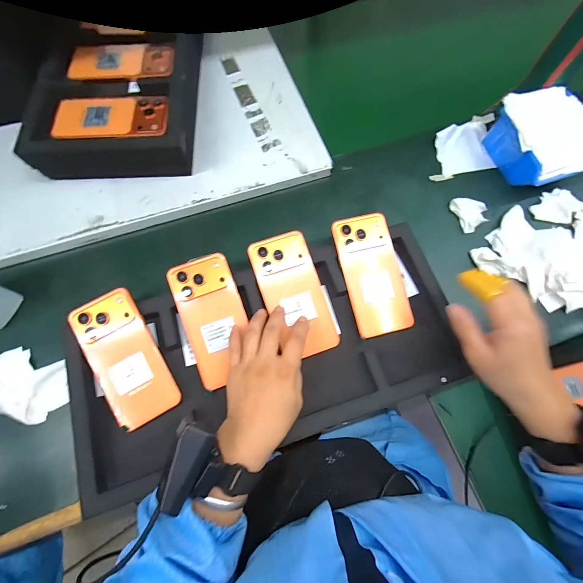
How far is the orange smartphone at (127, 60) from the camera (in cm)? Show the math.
Edges: (70, 63), (173, 61)
True size across the view ≈ 16.5 cm
Size in the image = √((173 - 70)² + (63 - 61)²) = 103 px
Focal length ≈ 310 px
Depth = focal length · true size / size in the image = 310 · 16.5 / 103 = 49.7 cm
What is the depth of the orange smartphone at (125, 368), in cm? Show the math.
Edges: (94, 299), (153, 419)
True size across the view ≈ 16.5 cm
Size in the image = √((153 - 94)² + (419 - 299)²) = 134 px
Depth = focal length · true size / size in the image = 310 · 16.5 / 134 = 38.2 cm
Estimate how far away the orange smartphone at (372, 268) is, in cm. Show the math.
Edges: (354, 217), (388, 334)
True size across the view ≈ 16.4 cm
Size in the image = √((388 - 354)² + (334 - 217)²) = 122 px
Depth = focal length · true size / size in the image = 310 · 16.4 / 122 = 41.7 cm
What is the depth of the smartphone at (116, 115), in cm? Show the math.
Edges: (54, 119), (168, 116)
True size across the view ≈ 16.7 cm
Size in the image = √((168 - 54)² + (119 - 116)²) = 114 px
Depth = focal length · true size / size in the image = 310 · 16.7 / 114 = 45.4 cm
